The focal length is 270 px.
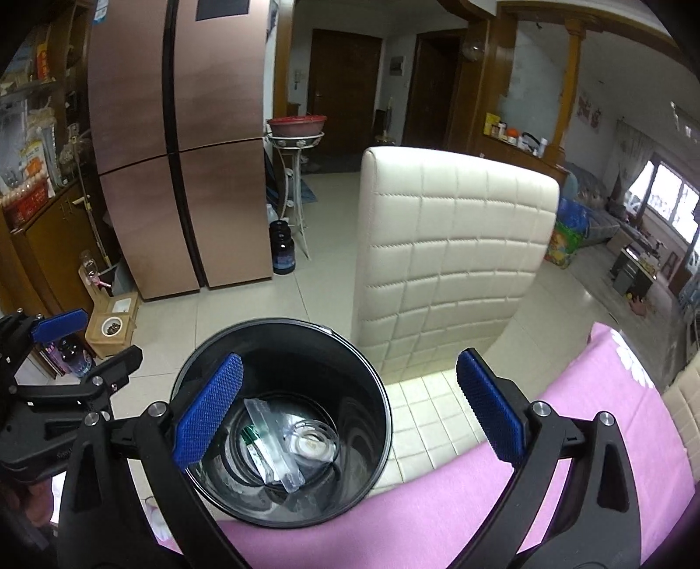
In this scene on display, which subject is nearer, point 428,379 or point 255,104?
point 428,379

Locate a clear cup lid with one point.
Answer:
(313,442)

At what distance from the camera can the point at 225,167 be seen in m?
1.021

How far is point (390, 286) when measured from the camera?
38.1 cm

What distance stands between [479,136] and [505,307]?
87.17 inches

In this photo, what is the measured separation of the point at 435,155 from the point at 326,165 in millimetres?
3259

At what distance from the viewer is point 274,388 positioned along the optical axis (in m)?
0.392

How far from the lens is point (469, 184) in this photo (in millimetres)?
343

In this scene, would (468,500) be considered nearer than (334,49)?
Yes

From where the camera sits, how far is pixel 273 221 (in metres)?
1.625

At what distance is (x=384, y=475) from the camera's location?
16.96 inches

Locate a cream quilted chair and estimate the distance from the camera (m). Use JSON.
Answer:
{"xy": [446, 263], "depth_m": 0.399}

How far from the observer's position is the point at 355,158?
3581 mm

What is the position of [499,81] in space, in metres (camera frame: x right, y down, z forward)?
(1.357, -1.801, 1.645)

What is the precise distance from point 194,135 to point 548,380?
208.0 cm

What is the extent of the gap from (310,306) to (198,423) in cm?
134.0

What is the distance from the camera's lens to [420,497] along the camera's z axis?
18.1 centimetres

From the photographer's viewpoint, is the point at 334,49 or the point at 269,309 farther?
the point at 334,49

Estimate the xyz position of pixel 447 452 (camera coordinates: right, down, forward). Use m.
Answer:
(0.212, 0.369, 0.470)

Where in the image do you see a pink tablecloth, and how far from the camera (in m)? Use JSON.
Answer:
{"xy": [438, 504], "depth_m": 0.173}
